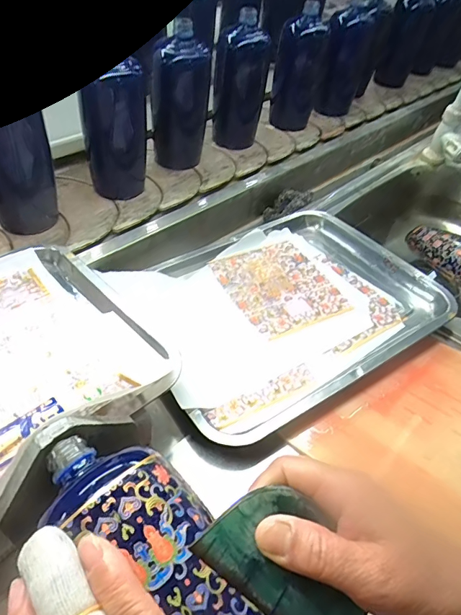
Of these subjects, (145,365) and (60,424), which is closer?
(60,424)

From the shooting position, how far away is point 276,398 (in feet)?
1.368

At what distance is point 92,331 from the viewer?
408 millimetres

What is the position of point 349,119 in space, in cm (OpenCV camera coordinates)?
(24.6, -38.7, 91.6)

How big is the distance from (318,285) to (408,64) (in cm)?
85.4

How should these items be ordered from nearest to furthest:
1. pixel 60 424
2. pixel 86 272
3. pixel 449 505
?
pixel 60 424, pixel 449 505, pixel 86 272

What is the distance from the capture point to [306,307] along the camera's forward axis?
518mm

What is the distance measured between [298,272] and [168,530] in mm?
414

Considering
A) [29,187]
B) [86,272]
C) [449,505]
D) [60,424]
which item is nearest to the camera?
[60,424]

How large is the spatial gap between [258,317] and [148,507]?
31.9cm

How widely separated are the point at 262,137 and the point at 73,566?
0.770 m

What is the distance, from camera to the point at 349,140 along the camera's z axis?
0.839m

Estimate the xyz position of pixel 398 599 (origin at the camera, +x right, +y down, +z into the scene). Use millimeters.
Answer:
(75, 130, 189)

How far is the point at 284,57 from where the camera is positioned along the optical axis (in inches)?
30.98

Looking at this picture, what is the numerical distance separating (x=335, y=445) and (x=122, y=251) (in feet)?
1.076

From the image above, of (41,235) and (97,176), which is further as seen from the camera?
(97,176)

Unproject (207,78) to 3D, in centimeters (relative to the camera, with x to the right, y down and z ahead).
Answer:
(-3.3, -32.5, 62.5)

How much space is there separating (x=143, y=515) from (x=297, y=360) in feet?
0.917

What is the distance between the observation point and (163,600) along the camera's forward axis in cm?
18.3

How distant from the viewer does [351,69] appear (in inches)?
35.30

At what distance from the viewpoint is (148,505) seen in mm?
204

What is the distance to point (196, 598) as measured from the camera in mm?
186
